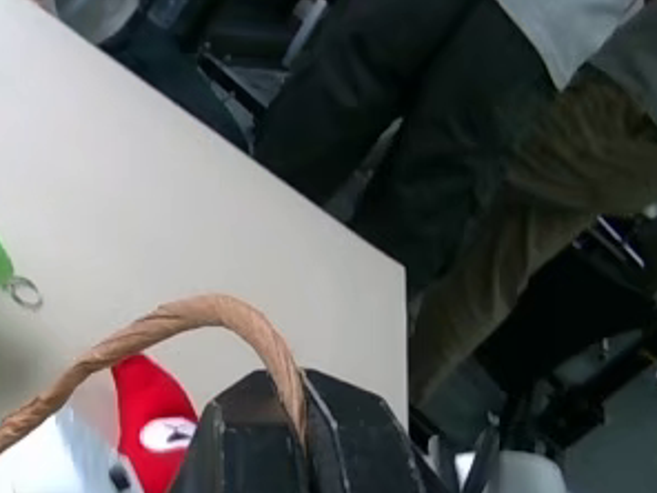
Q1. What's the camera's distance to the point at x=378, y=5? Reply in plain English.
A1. The z-distance from the camera to the point at x=378, y=5 is 117.6 cm.

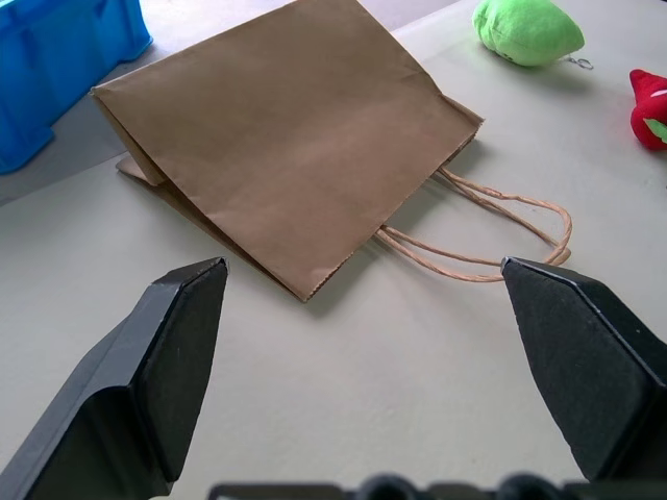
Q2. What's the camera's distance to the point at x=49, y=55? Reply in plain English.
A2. The z-distance from the camera to the point at x=49, y=55 is 23.1 cm.

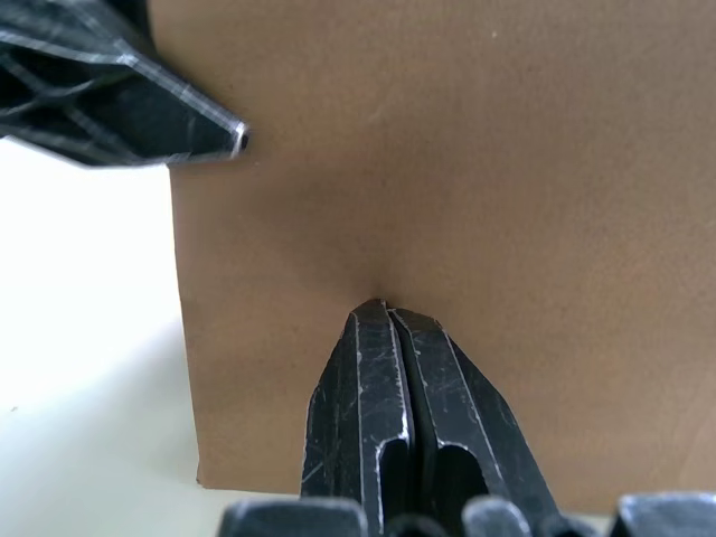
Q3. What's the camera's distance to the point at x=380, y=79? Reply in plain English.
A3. The z-distance from the camera to the point at x=380, y=79 is 8.3 cm.

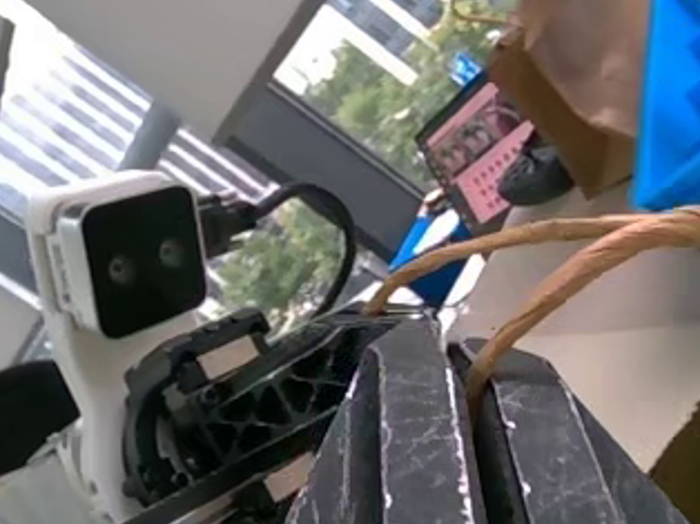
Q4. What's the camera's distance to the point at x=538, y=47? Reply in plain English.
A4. The z-distance from the camera to the point at x=538, y=47 is 63.3 cm.

